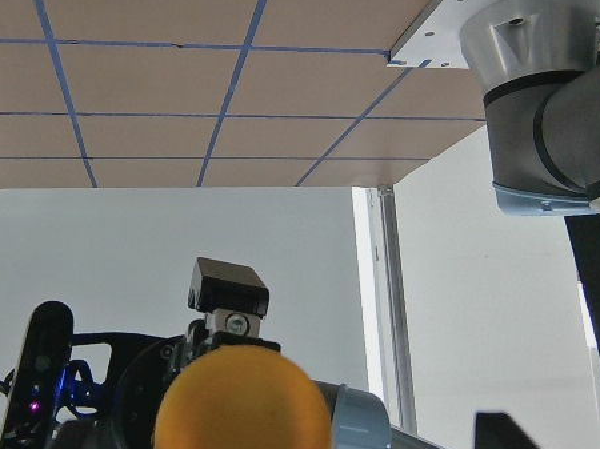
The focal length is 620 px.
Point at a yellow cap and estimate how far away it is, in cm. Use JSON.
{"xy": [243, 420], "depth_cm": 20.5}
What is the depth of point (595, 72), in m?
0.560
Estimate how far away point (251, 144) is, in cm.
118.2
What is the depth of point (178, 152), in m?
1.208
